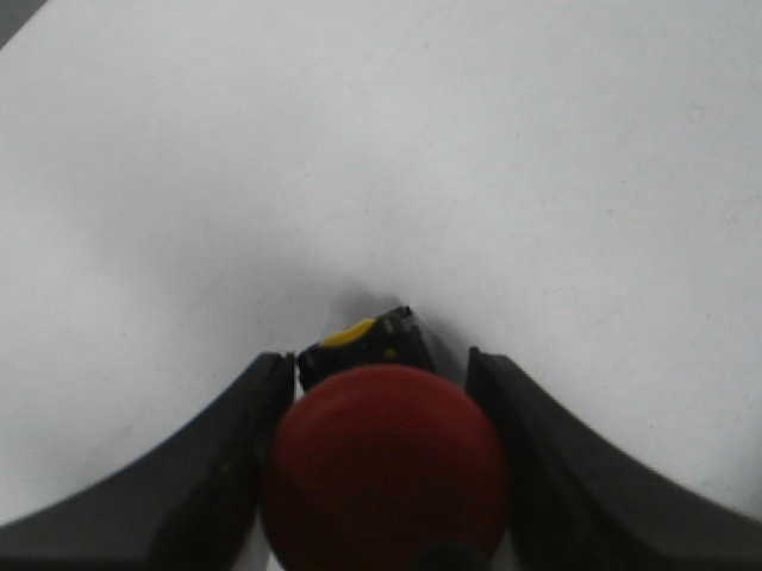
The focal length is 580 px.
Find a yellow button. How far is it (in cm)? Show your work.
Location: (358, 330)
Edge pixels: (320, 347), (374, 323)
Size in the image = √((374 - 320)² + (347 - 323)²) = 59 px
Actual size ≈ 1.3 cm
Depth = focal length × actual size / size in the image = 580 × 1.3 / 59 = 12.8 cm
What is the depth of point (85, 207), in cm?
16.0
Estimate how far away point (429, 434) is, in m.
0.092
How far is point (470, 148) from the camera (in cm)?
16.5
